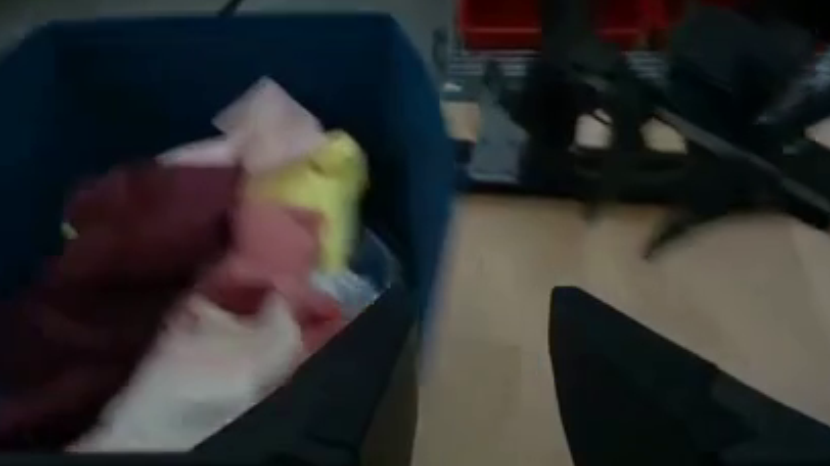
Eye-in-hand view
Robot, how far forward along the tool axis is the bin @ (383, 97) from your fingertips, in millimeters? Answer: 407 mm.
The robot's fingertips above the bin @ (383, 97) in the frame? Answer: No.
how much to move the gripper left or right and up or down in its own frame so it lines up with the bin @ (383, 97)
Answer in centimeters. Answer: 4.6 cm left, 4.0 cm down.
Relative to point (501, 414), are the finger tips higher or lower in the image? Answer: Higher.
